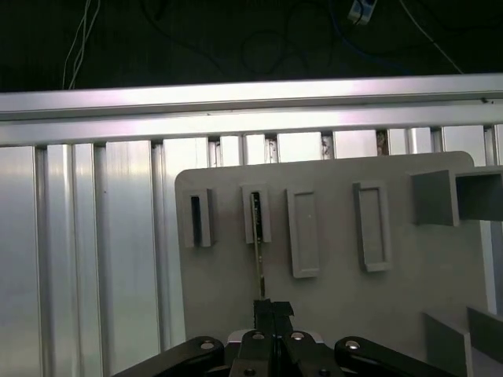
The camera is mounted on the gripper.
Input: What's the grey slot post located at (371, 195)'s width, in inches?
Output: 0.8
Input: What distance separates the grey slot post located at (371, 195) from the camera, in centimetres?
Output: 20.3
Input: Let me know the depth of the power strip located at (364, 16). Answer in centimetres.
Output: 106.8
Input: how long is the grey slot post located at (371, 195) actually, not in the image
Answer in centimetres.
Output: 5.7
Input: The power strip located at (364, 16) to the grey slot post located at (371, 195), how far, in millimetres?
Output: 1108
